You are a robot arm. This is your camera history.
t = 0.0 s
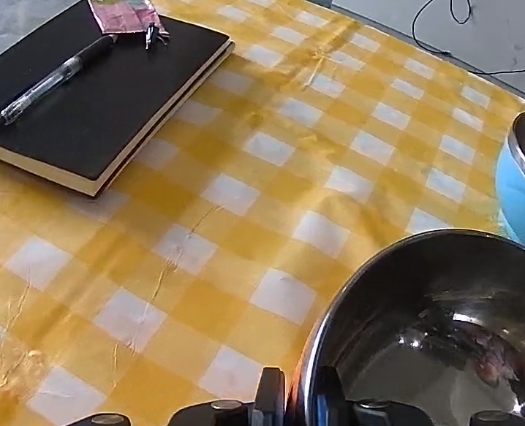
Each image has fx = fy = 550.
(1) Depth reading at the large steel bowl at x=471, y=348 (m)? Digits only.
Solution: 0.175
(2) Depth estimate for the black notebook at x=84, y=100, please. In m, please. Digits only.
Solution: 0.331
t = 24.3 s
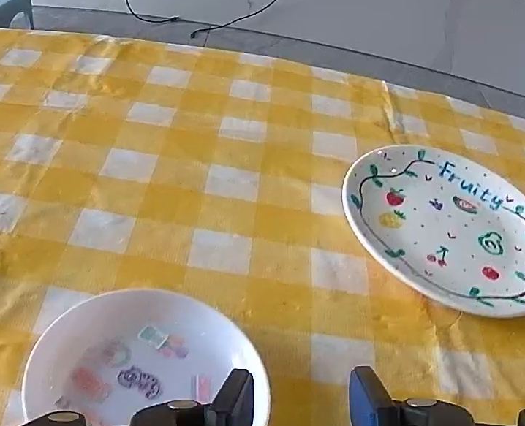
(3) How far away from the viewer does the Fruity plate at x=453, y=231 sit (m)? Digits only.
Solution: 0.305
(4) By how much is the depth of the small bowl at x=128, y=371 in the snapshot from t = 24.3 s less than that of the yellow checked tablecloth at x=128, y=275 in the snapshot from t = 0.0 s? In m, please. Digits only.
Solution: 0.068
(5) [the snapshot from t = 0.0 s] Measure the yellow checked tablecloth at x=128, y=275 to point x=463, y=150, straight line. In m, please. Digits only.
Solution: 0.289
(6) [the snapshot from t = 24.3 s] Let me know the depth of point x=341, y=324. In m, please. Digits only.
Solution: 0.249
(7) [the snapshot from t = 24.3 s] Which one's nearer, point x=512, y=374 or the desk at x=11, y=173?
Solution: point x=512, y=374
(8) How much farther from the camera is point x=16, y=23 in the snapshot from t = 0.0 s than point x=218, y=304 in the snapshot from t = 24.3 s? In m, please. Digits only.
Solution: 0.950
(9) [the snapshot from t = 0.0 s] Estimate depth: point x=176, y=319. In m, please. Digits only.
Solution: 0.264
